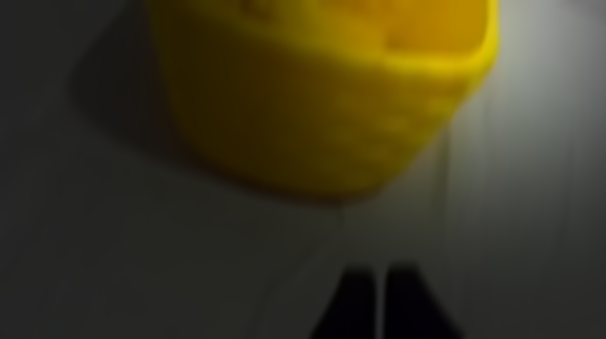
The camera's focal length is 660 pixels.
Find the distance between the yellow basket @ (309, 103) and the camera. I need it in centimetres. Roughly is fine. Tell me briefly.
Close to 31 cm.
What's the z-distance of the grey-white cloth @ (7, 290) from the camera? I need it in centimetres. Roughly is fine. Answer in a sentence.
It's roughly 30 cm from the lens.
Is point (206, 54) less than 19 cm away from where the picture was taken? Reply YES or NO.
NO
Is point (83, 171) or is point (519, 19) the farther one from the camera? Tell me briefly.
Point (519, 19), by depth.
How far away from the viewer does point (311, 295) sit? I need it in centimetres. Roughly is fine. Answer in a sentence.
It's about 33 cm away.
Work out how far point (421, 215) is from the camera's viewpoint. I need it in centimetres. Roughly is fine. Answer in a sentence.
The camera is 39 cm from point (421, 215).
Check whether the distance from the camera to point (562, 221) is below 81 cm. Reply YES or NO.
YES
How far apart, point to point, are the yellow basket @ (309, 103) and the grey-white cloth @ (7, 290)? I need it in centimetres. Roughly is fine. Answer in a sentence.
They're about 18 cm apart.
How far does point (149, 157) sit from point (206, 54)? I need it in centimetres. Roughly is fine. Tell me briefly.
Around 10 cm, point to point.
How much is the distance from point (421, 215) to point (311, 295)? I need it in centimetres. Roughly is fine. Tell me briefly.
Best guess: 10 cm.
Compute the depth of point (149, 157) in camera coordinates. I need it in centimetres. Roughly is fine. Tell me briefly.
Roughly 38 cm from the viewpoint.
